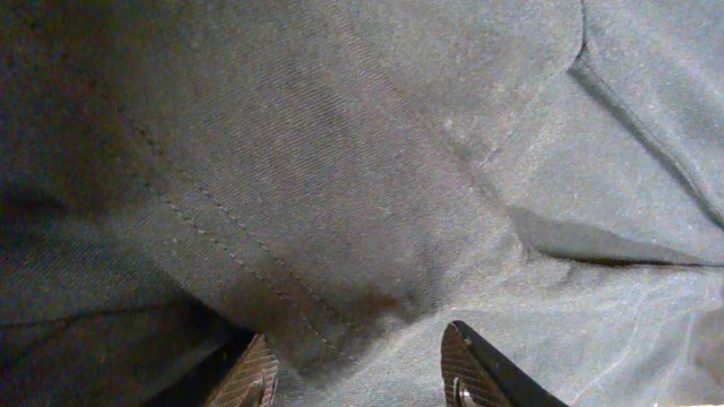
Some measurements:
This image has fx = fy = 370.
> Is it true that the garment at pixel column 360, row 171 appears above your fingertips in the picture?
Yes.
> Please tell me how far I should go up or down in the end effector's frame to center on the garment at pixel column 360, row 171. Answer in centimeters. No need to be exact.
Go 4 centimeters up.
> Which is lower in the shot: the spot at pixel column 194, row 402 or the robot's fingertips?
The spot at pixel column 194, row 402 is lower in the shot.
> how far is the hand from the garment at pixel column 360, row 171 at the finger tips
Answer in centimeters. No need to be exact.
Estimated at 4 centimeters.
